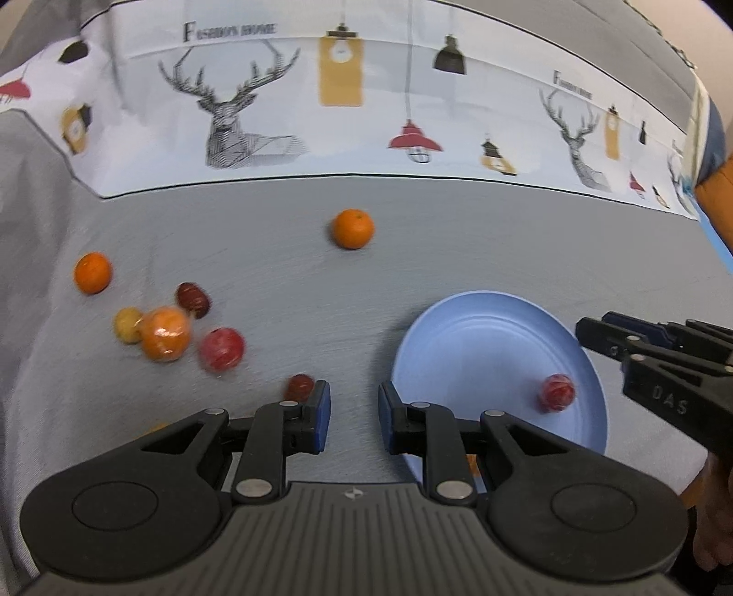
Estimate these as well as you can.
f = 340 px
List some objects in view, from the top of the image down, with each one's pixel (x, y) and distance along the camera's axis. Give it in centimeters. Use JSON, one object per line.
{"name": "orange fruit", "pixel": [352, 229], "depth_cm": 30.7}
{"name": "orange fruit", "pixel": [93, 273], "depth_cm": 22.8}
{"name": "brown date fruit", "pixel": [190, 297], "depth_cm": 24.2}
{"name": "small yellow fruit", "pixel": [127, 321], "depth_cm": 21.3}
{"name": "orange fruit", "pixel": [165, 332], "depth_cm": 20.6}
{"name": "red fruit", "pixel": [221, 349], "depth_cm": 21.7}
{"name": "blue plate", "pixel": [470, 354], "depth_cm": 26.7}
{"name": "red fruit", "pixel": [300, 387], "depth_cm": 22.0}
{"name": "red fruit", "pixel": [557, 392], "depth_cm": 23.3}

